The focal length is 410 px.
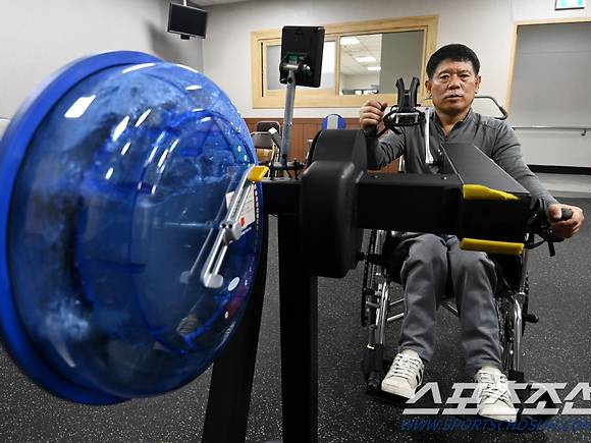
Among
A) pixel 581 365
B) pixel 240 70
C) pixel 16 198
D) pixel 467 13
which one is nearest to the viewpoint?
pixel 16 198

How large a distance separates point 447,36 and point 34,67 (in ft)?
14.5

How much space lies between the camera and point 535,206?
44 cm

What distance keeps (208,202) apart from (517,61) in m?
7.67

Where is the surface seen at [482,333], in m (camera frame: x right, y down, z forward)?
(0.54, 0.33, 1.19)

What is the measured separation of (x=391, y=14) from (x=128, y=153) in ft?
17.7

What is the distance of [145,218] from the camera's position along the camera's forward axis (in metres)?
0.39

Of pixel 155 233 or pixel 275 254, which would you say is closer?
pixel 155 233

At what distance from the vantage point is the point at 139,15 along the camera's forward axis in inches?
189

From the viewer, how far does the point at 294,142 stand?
568 centimetres

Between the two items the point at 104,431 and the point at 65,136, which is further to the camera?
the point at 104,431

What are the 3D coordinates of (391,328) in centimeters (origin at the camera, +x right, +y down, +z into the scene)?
(44, 49, 189)

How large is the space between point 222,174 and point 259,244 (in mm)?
136

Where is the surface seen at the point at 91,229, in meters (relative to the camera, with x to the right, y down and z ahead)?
(-0.18, 0.01, 0.35)

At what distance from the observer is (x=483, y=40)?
4725 millimetres

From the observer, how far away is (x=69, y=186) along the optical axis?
34 cm

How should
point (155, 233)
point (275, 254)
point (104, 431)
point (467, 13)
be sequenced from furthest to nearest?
point (467, 13)
point (275, 254)
point (104, 431)
point (155, 233)

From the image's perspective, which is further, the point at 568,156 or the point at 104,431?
the point at 568,156

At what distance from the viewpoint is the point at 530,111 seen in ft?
22.1

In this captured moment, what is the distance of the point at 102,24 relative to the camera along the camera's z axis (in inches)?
170

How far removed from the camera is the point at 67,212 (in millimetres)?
339

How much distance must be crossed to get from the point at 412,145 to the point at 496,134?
0.99 feet

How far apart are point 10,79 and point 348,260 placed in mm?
4065
